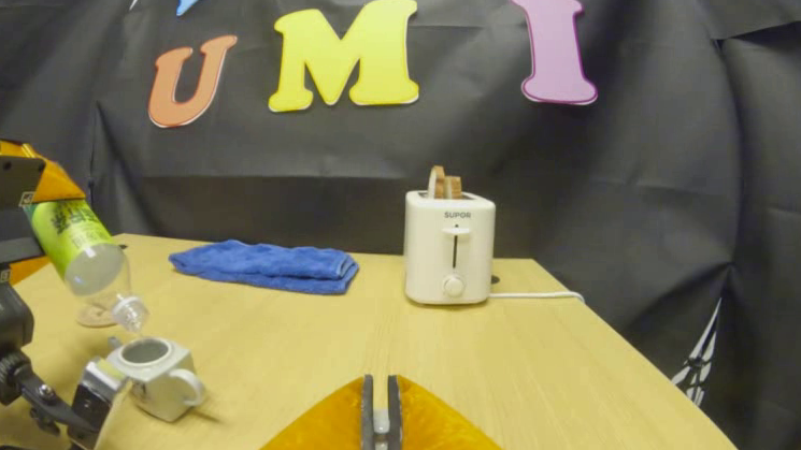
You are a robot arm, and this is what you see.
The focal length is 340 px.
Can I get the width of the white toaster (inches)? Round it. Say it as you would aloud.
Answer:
five inches
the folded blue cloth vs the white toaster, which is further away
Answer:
the folded blue cloth
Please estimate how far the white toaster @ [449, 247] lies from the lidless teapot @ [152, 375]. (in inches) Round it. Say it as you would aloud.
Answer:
fifteen inches
